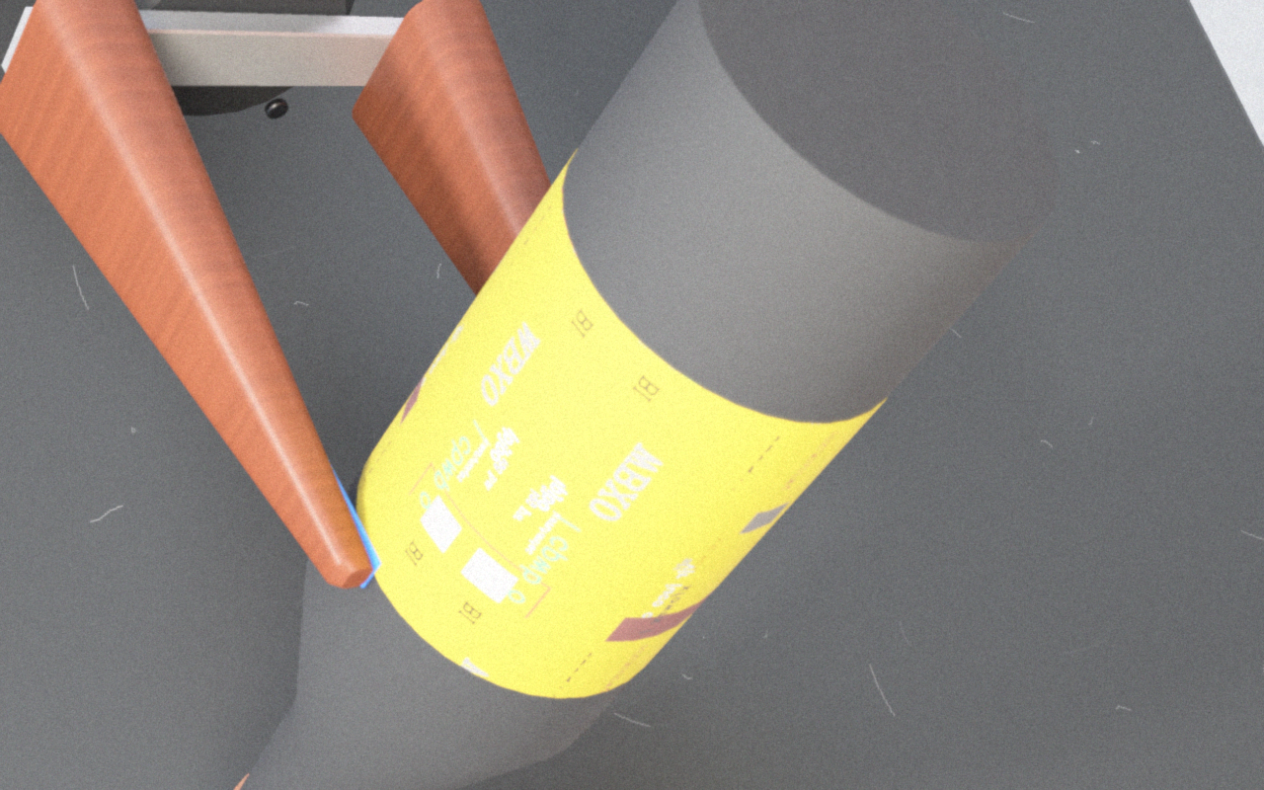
Prompt: In this picture, how far from the camera is pixel (491, 755)?
Response: I'd estimate 365 mm.

Prompt: Less than 1000 mm between the lens and pixel (1183, 374)? Return a boolean.
Response: true

Prompt: Taking pixel (752, 90) as the reference, how far behind it is pixel (954, 740) in depth?
Response: 215 mm more distance.

Prompt: Range to pixel (316, 286)?
Response: I'd estimate 544 mm.

